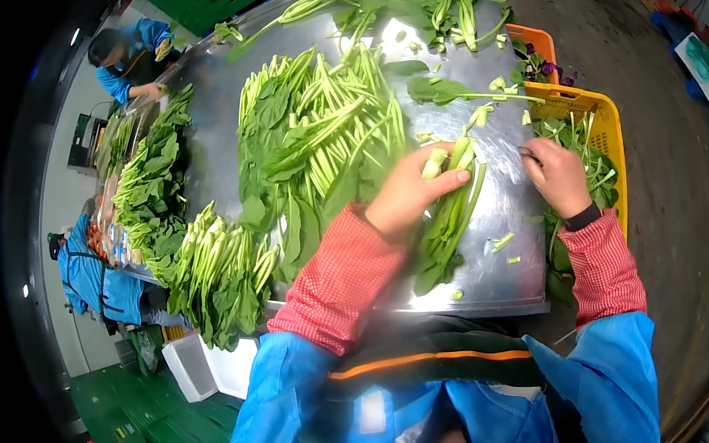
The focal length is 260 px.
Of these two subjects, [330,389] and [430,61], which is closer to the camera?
[330,389]

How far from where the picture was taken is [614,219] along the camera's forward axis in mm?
198

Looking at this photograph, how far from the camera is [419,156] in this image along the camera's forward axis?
0.277m

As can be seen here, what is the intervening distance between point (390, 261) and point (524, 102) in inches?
19.15

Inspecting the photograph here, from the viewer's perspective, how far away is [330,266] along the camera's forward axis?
11.35 inches

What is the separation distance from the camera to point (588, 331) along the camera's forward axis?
199 millimetres

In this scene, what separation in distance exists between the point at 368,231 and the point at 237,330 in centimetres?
53.9

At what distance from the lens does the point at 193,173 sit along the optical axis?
0.833m

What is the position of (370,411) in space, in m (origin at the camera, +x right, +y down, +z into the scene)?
(0.006, 0.163, 0.181)

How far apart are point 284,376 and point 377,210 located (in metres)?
0.211

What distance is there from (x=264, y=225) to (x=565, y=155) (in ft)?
2.037

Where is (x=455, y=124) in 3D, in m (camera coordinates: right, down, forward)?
(0.213, -0.217, 0.512)

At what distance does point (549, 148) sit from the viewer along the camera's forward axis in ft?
0.827

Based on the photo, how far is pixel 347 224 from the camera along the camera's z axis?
0.936 ft

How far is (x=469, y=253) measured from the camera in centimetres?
48.9

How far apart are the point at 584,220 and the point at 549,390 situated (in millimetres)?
232

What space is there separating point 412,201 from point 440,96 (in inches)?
14.57

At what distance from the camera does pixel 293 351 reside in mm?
277

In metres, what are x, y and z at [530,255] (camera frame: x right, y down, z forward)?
(0.351, 0.069, 0.436)
